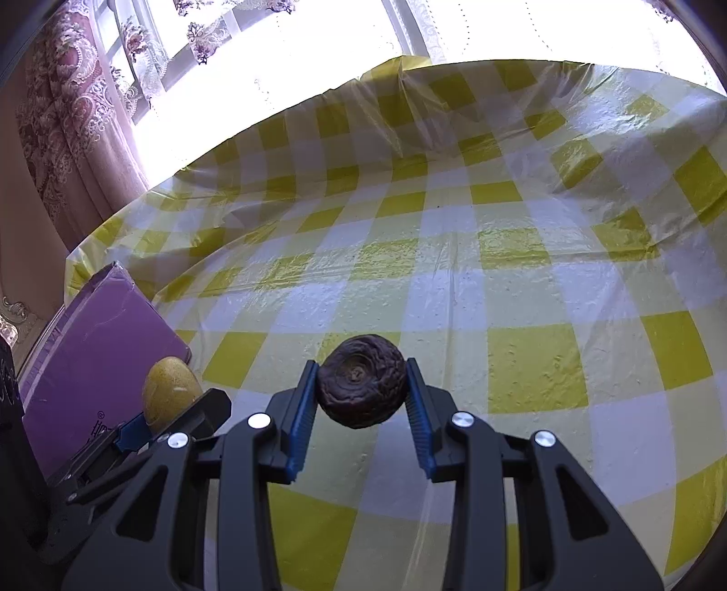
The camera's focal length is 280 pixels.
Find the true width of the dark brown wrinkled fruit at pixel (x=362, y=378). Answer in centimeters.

3.8 centimeters.

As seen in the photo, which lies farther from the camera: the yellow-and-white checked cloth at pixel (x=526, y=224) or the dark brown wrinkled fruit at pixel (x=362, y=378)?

The yellow-and-white checked cloth.

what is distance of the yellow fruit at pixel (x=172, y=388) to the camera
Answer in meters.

0.121 meters.

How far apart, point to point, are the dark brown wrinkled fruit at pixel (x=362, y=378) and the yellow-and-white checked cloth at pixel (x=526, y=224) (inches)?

8.4 inches.

